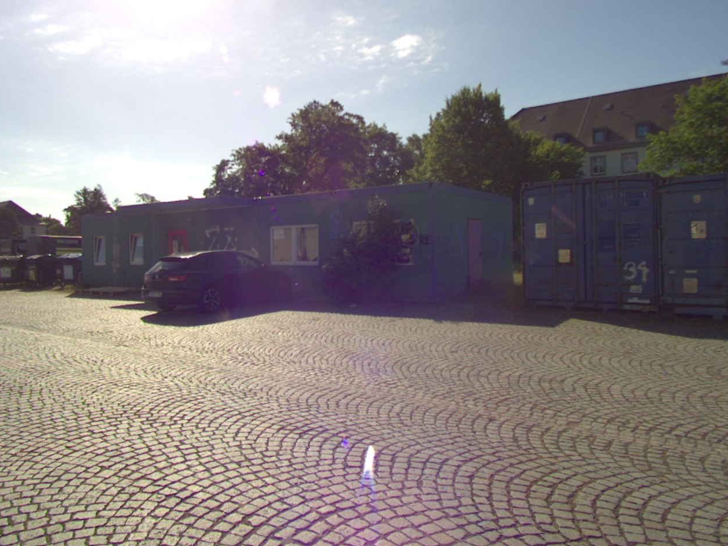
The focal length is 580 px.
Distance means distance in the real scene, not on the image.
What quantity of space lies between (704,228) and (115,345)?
1078 centimetres

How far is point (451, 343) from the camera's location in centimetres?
935

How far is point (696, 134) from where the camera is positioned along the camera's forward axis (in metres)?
28.3

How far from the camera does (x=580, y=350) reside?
891cm

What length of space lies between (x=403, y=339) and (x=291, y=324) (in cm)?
301

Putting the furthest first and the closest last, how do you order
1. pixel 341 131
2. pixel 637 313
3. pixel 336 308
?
pixel 341 131
pixel 336 308
pixel 637 313

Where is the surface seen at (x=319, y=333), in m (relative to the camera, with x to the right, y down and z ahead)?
(-0.85, 1.09, 10.79)

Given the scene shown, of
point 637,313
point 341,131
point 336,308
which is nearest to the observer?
point 637,313

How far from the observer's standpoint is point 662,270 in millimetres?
11894

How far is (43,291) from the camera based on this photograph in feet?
85.9

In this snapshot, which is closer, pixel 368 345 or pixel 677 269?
pixel 368 345

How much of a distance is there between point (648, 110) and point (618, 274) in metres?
64.4

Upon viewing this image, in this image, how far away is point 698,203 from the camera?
11.4 metres

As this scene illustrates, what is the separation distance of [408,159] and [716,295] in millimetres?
66503

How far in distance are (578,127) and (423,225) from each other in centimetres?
6358

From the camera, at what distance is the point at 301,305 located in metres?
15.7

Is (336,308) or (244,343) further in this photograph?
(336,308)

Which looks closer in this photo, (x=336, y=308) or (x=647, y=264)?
(x=647, y=264)

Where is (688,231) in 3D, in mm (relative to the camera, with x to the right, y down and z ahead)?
(5862, -767, 11538)

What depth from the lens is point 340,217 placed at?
52.5ft

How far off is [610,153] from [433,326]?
201 ft

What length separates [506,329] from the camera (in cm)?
1084

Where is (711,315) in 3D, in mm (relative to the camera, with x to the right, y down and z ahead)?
(6137, 713, 11418)
